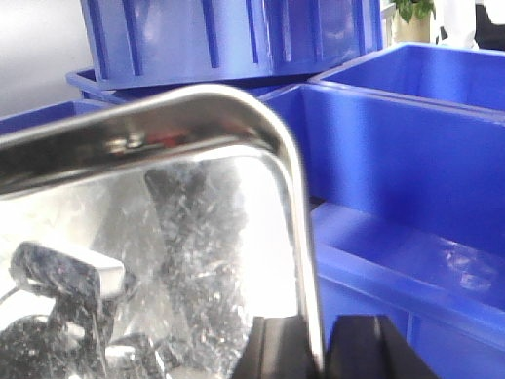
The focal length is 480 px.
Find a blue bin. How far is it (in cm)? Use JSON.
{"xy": [157, 43], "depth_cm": 67.3}
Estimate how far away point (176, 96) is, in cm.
15.9
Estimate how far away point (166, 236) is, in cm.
16.5
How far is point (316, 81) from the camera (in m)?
0.645
